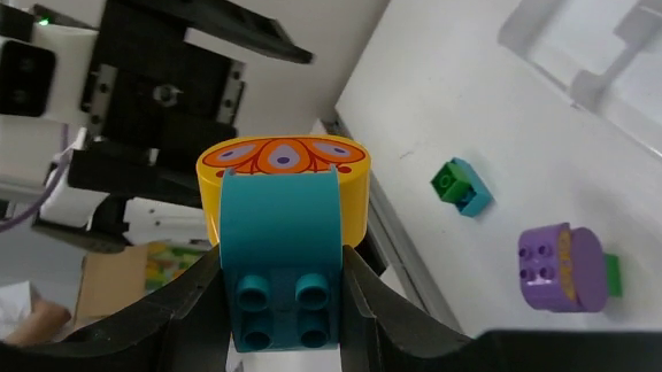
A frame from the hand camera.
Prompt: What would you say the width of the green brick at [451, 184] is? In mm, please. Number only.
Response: 37

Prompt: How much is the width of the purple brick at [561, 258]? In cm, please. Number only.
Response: 6.5

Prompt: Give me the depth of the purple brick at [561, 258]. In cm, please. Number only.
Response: 31.5

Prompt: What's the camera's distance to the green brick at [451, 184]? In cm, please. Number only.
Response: 48.3

